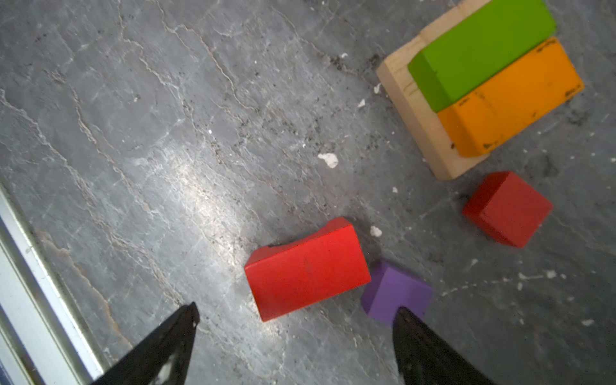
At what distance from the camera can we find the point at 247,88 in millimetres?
138

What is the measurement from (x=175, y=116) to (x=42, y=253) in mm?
126

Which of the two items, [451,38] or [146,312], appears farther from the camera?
[146,312]

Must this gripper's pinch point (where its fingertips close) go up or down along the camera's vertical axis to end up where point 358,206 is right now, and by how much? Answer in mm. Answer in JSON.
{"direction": "up", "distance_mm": 42}

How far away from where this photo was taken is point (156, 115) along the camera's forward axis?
0.140 metres

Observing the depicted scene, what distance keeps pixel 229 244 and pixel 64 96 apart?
0.142 metres

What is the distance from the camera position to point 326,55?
0.136 metres

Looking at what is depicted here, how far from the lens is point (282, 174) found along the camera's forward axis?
139 mm

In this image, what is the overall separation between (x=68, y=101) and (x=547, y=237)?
0.318 meters

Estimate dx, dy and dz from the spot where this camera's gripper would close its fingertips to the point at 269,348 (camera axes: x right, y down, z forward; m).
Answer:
(-0.016, 0.045, 0.048)

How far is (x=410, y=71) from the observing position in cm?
11.9

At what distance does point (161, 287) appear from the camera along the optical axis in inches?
5.63

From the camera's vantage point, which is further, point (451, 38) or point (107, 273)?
point (107, 273)

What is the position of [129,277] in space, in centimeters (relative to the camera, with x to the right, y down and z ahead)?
(-10.9, 5.2, 14.4)

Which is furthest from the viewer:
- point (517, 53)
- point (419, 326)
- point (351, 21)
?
point (351, 21)

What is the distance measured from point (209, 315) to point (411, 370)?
4.66 inches

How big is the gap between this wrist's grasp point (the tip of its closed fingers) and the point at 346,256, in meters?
0.037

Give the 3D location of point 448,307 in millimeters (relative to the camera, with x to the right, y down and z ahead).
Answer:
(99, 69, 138)

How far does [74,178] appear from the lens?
0.469 ft

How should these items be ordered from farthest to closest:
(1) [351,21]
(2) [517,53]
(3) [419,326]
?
(1) [351,21] → (2) [517,53] → (3) [419,326]

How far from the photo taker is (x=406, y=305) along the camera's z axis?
0.124m

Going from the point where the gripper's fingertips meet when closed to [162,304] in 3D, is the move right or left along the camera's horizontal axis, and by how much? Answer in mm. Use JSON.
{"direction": "left", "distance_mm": 86}

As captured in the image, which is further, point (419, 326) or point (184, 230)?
point (184, 230)

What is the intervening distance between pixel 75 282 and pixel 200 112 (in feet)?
0.445

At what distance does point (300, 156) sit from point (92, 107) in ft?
0.457

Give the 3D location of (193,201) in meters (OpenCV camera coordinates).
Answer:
(-0.066, 0.005, 0.141)

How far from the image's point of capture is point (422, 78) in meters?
0.114
